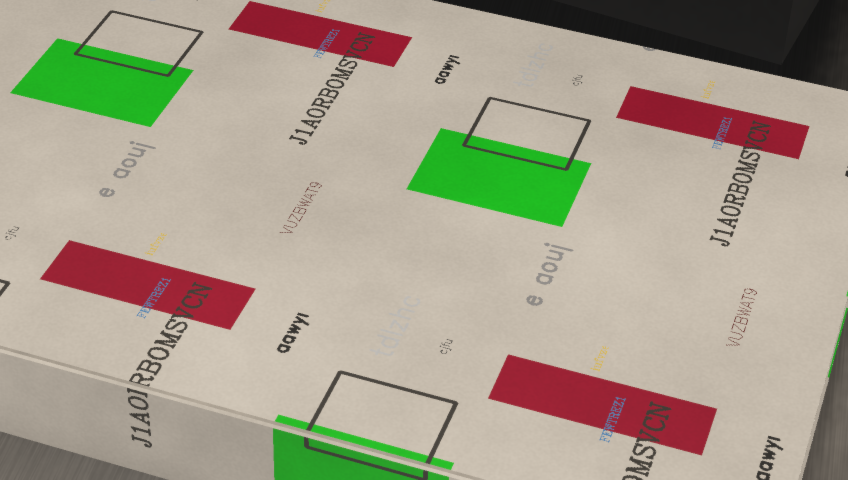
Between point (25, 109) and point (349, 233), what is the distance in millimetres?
93

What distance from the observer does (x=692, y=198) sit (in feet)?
1.522

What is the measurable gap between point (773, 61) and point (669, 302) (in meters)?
0.141

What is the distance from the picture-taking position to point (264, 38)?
0.509 m

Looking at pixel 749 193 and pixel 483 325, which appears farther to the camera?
pixel 749 193

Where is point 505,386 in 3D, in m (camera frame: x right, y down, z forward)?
(0.017, 0.031, 0.414)

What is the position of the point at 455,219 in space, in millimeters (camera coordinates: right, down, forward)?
(7, -5, 456)

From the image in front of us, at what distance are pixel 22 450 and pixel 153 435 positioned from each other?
3.4 cm

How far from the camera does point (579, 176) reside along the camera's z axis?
46.9cm

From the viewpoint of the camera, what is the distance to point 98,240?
0.446 metres

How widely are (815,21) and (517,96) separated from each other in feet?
0.400

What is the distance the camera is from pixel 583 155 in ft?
1.560

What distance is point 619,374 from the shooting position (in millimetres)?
418

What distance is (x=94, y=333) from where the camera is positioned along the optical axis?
423mm

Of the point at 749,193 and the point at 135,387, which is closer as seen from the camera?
the point at 135,387

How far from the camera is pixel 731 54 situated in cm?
55.6

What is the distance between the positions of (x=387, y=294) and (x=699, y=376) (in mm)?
71

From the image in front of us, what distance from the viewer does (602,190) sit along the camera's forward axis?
1.527ft

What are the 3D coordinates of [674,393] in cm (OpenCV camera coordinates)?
(5.3, 3.3, 41.4)

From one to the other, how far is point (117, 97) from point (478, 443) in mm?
145

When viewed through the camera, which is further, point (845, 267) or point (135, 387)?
point (845, 267)
